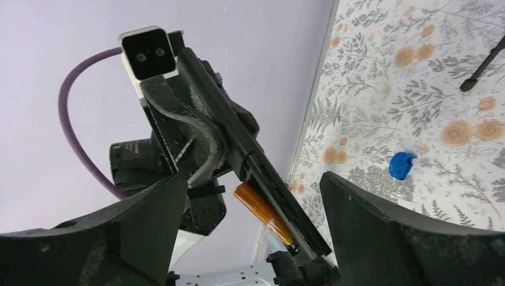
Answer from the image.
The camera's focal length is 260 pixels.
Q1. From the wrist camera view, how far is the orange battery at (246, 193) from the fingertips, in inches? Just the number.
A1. 0.4

